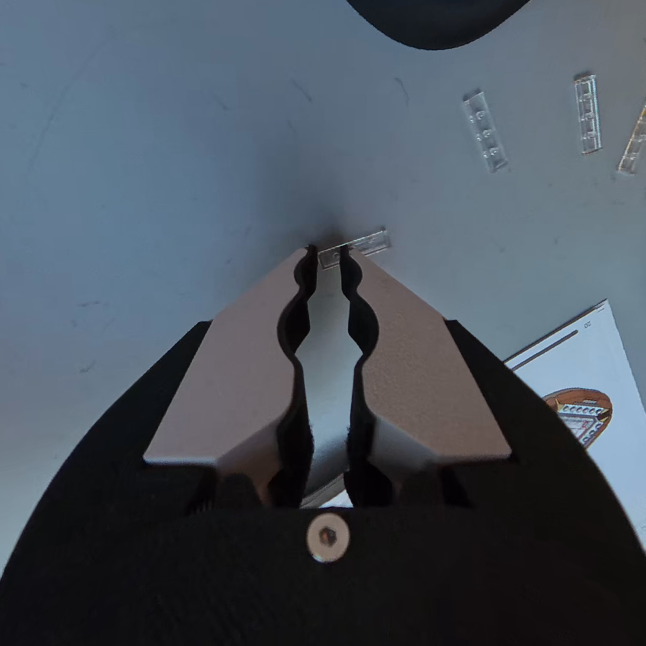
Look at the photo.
I'm wondering how far the grey table at (87, 129) is from the instruction booklet at (597, 423). Measure in cm. Leave out the unit.
28.0

Can you tell how far the surface at (196, 7) is from the camera? Measure in cm. Leave out the unit.
11.7

Find the depth of the instruction booklet at (597, 423). Measure in cm. Leave out the unit.
20.7

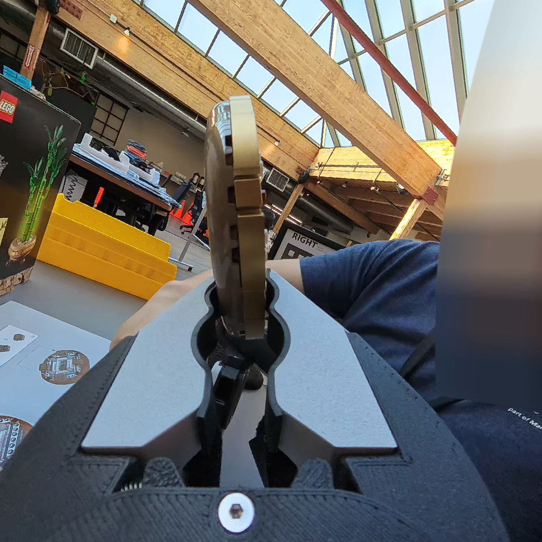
I'm wondering how far the navy shirt at (392, 292) is from the yellow tray at (107, 245). Measure in cm. Leave out the unit.
52.3

Can you tell how far the yellow tray at (107, 245) is from the camera? Measure in cm. Leave out the unit.
58.5

Find the depth of the navy shirt at (392, 292). Measure in cm. Leave out the unit.
44.7

